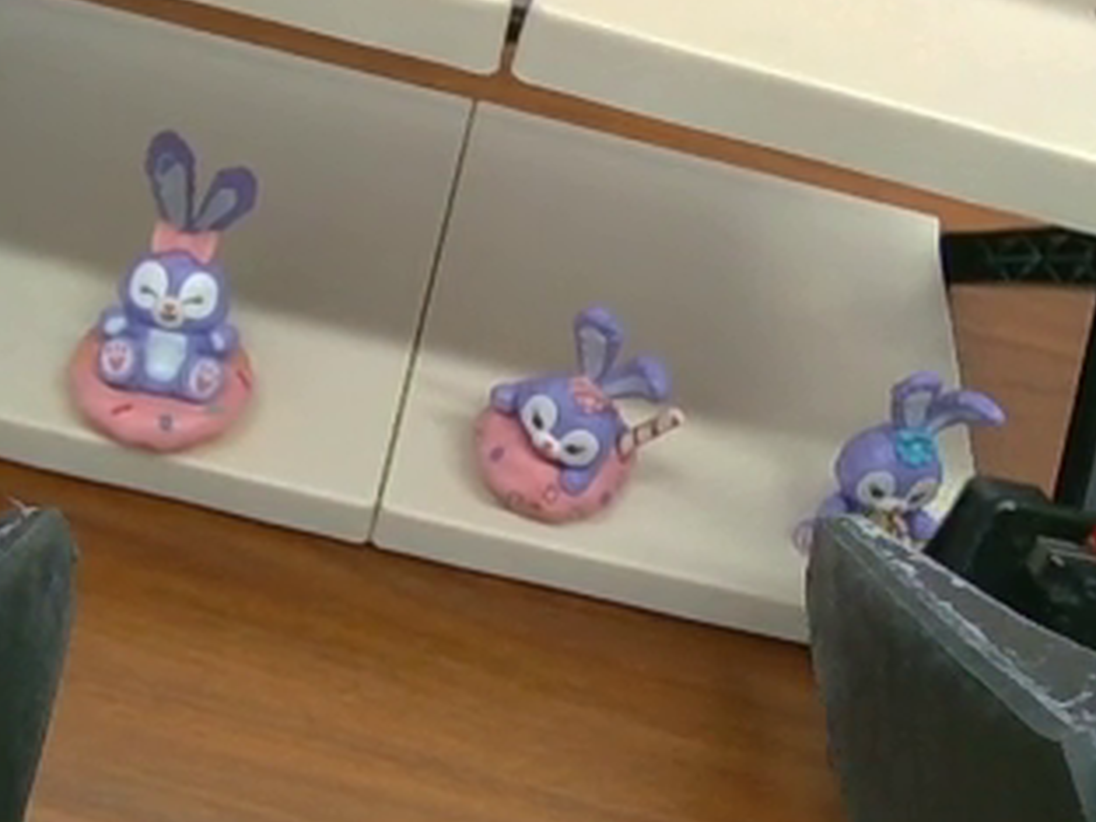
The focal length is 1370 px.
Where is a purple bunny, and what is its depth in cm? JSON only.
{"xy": [166, 330], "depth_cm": 46.1}
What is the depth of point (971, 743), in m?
0.101
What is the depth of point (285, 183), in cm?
57.5
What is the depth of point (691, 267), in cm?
59.5
